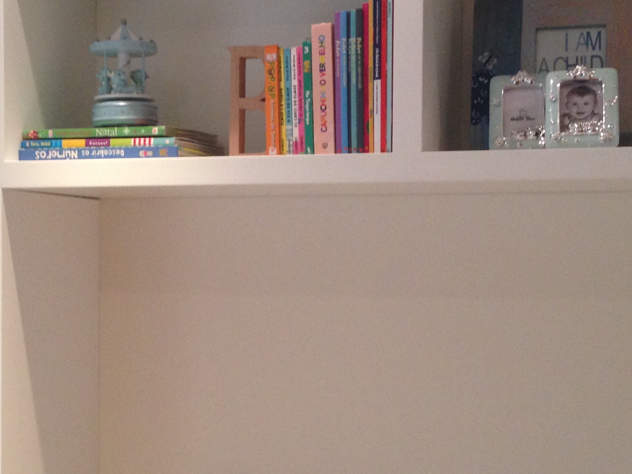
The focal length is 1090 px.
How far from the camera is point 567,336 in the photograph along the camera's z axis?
1.89 metres

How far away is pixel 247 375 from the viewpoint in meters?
2.04

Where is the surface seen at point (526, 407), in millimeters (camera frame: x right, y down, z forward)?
(364, 296, 1909)

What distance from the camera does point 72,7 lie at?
2.04 m

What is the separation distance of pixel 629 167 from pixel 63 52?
1043mm

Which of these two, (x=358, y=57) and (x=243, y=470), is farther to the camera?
(x=243, y=470)

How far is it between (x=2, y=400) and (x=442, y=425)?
770mm

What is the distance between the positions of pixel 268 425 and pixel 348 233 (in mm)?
393

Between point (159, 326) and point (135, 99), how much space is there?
0.48m

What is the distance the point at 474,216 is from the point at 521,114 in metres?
0.29

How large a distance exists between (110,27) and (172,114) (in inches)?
8.6

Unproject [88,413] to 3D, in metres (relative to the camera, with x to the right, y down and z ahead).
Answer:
(-0.44, 0.34, 2.08)

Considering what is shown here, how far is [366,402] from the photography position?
198 cm

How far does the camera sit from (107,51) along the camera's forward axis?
190cm

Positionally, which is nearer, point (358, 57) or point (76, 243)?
point (358, 57)

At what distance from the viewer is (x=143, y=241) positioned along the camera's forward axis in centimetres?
210

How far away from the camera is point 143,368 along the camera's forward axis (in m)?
2.10

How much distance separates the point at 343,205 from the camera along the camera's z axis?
6.53 ft

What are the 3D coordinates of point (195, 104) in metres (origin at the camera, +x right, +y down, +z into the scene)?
(-0.23, -0.26, 2.10)

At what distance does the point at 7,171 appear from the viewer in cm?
178
